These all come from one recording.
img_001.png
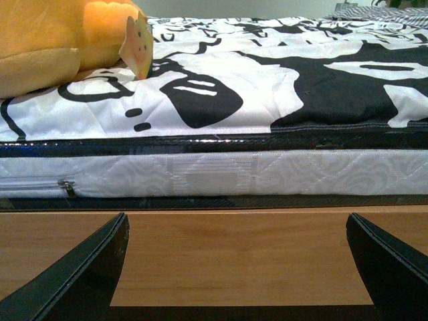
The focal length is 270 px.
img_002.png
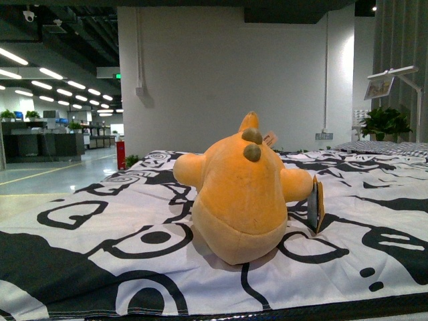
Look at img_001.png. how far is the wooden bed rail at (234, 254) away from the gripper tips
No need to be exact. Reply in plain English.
I'd put it at 0.18m.
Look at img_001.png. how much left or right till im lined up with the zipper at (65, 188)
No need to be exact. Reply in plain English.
I'd say 0.15m left.
